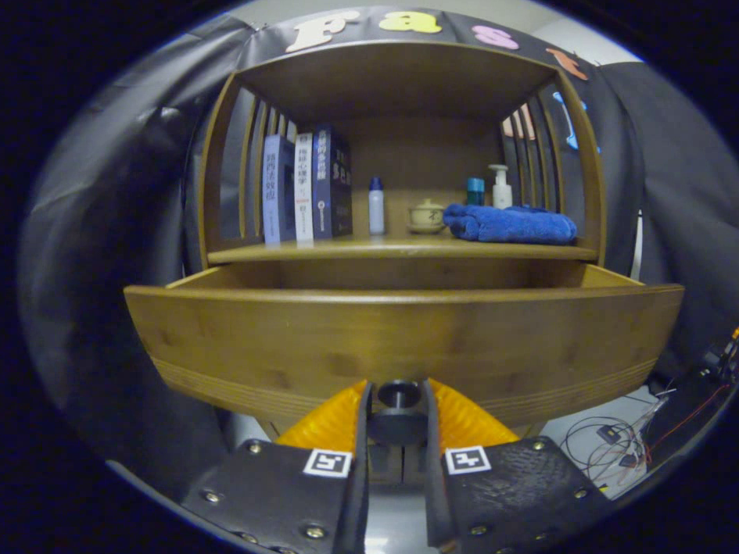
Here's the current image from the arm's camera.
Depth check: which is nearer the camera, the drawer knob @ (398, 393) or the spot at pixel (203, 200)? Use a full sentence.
Comparing the drawer knob @ (398, 393) with the spot at pixel (203, 200), the nearer to the camera is the drawer knob @ (398, 393).
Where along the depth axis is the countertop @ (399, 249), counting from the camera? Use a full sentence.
Along the camera's viewing axis, the countertop @ (399, 249) is 272 mm out.
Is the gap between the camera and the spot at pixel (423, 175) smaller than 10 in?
no
